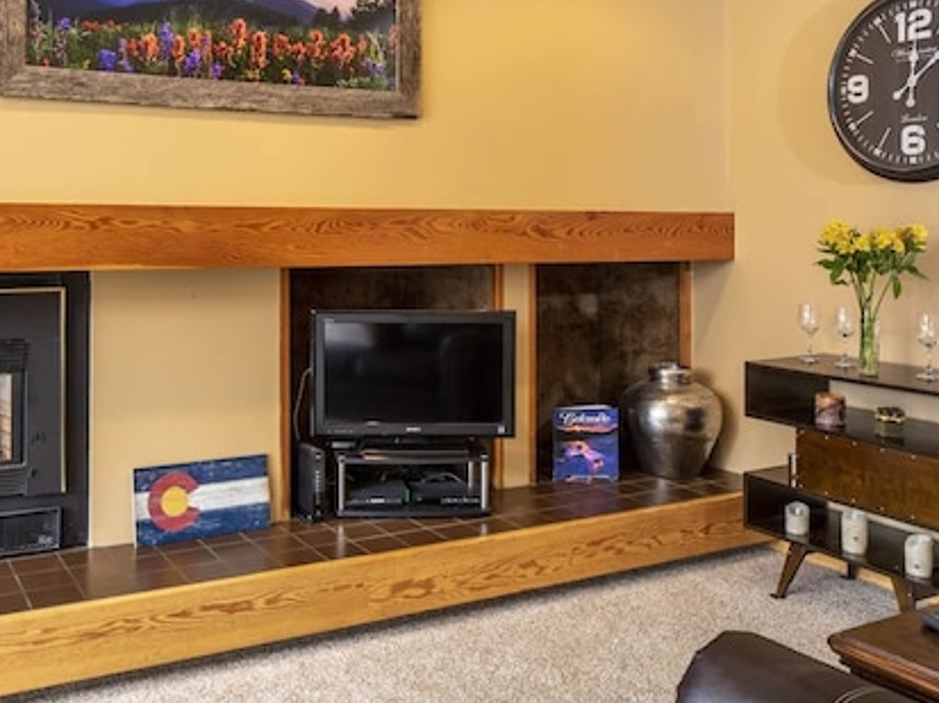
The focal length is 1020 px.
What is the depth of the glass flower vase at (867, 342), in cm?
363.7
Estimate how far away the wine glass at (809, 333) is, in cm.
389.5
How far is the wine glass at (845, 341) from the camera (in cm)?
388.1
